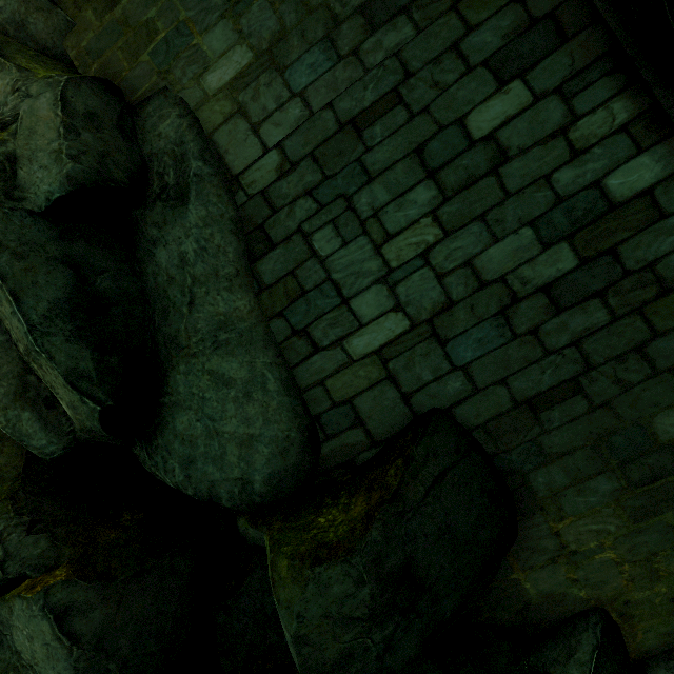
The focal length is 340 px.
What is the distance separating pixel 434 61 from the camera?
476 centimetres

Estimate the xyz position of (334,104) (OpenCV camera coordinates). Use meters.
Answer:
(-0.04, -3.49, 5.06)

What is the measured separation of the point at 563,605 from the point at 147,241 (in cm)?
853

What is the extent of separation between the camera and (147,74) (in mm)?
5590

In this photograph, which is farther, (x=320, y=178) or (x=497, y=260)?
(x=320, y=178)

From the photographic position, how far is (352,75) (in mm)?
4980

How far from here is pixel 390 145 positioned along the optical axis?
4.95 meters

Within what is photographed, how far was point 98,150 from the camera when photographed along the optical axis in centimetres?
512

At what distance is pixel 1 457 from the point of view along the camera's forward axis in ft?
21.4

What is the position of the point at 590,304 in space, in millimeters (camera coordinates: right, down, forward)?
(3467, -440, 4613)

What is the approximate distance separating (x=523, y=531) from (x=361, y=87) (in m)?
6.97

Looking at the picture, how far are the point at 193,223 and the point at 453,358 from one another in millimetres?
4529

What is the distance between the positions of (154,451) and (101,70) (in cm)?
649

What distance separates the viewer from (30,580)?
218 inches

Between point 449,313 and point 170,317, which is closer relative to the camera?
point 449,313

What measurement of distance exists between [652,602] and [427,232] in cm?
612

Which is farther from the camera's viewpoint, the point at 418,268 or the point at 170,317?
the point at 170,317

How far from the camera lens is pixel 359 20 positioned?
16.1ft

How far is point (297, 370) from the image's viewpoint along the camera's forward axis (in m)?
5.47

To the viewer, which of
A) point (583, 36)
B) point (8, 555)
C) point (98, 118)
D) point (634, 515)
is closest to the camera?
point (583, 36)

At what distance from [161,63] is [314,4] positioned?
2634mm

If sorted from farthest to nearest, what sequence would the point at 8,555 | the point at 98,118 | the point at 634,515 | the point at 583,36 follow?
the point at 8,555, the point at 98,118, the point at 634,515, the point at 583,36

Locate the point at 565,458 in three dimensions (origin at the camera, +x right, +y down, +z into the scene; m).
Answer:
(3.26, 1.74, 4.81)
